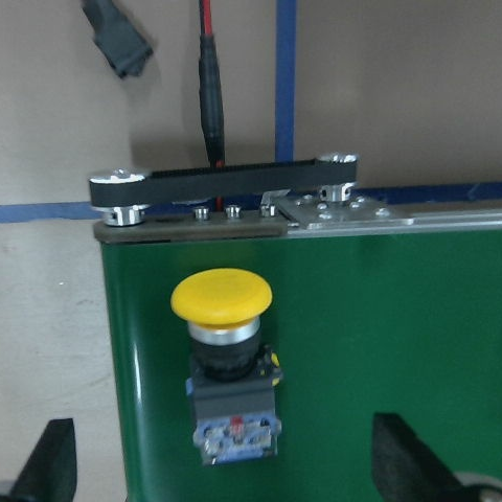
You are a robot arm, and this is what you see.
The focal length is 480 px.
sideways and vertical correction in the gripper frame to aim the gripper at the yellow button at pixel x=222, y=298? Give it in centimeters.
The in-plane displacement from the gripper axis to the yellow button at pixel x=222, y=298 amounts to 0.3 cm right and 3.5 cm up.
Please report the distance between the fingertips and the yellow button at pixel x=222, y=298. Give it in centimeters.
The distance separating the yellow button at pixel x=222, y=298 from the fingertips is 5.1 cm.
